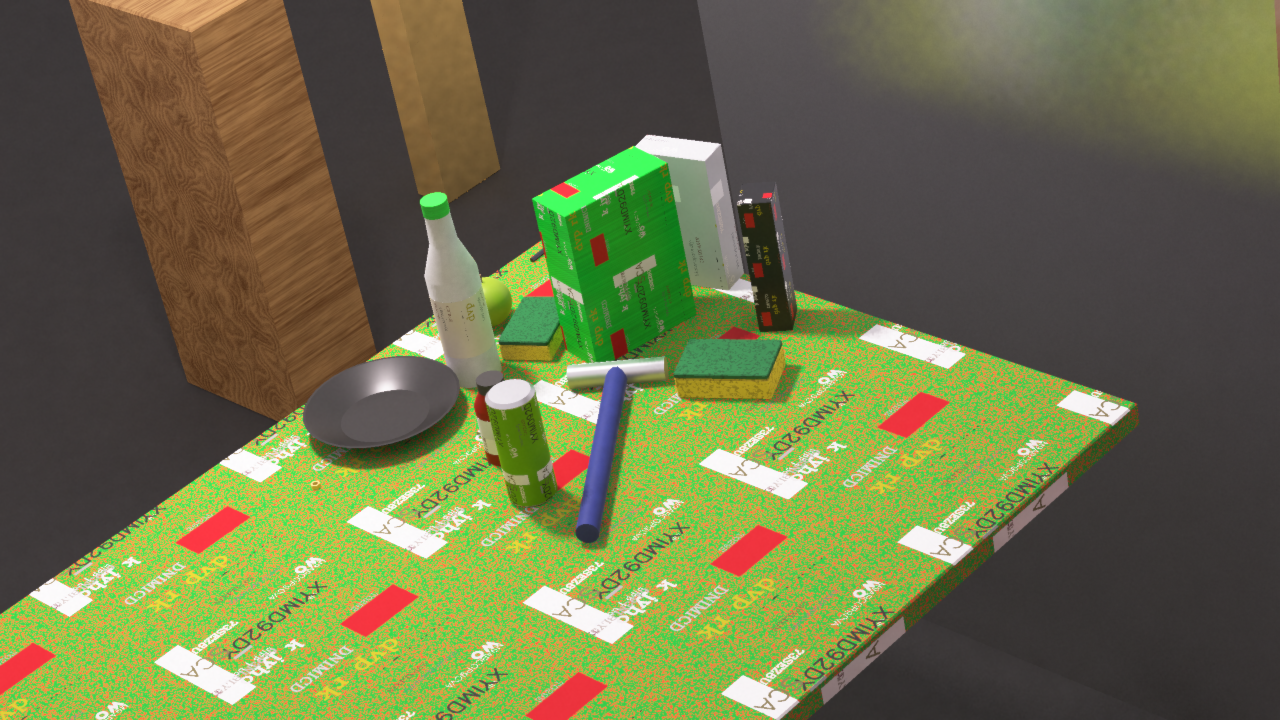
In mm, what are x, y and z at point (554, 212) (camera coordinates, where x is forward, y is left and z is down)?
(3163, 94, -161)

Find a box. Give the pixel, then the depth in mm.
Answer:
(615, 256), 3211 mm

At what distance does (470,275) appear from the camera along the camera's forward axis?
3203 mm

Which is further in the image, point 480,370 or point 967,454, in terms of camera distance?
point 480,370

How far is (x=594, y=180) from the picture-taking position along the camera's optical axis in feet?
10.505

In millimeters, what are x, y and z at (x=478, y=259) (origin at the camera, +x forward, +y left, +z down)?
(4993, 279, -174)

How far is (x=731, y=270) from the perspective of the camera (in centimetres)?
334.6

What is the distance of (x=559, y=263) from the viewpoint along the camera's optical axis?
3211 mm

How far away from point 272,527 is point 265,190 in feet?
4.568

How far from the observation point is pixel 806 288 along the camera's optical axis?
3774mm

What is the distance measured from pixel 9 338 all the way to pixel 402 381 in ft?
6.372

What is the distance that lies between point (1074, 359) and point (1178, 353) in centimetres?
16.4

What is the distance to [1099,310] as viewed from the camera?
3411 mm

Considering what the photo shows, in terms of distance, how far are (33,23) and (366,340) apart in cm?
183.8

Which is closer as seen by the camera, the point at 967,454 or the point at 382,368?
the point at 967,454

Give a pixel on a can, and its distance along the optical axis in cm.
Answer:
(521, 443), 300.6 cm

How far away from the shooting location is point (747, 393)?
3.149 meters

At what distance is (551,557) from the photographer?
2.976m

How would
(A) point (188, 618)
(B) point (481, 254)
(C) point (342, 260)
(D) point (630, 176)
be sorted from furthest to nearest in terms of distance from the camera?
(B) point (481, 254), (C) point (342, 260), (D) point (630, 176), (A) point (188, 618)
